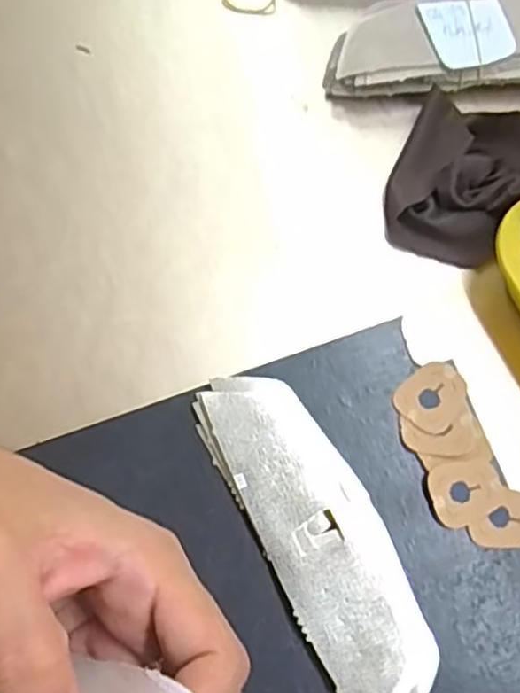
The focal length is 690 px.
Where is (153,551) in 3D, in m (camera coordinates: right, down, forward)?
(-0.030, 0.058, 0.189)

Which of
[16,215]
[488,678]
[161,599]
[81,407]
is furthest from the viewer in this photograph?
[16,215]

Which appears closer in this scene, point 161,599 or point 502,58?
point 161,599

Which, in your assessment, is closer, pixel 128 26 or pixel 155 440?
pixel 155 440

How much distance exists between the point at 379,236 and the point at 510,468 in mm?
165

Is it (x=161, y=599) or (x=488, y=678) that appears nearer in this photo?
(x=161, y=599)

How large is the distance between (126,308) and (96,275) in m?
0.030

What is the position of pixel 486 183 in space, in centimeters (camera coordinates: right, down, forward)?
(13.8, -9.8, 42.9)

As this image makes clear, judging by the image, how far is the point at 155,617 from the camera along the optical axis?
181 mm

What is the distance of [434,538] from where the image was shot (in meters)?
0.364

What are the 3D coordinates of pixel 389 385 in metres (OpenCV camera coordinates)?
(0.073, 0.023, 0.388)

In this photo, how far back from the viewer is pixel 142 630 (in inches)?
7.37

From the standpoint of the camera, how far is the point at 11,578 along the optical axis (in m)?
0.165

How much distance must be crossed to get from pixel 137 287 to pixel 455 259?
19.8cm

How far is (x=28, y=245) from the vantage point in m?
0.431

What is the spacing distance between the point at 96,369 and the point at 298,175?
0.180 m

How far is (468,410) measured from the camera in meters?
0.379

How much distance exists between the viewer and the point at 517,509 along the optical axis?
1.202 ft

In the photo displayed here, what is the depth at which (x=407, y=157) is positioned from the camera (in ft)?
1.438

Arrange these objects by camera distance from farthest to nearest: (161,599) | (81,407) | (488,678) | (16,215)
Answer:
(16,215)
(81,407)
(488,678)
(161,599)

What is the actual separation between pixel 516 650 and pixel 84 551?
0.264 metres

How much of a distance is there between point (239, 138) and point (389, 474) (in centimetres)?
23.6

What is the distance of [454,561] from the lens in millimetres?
360
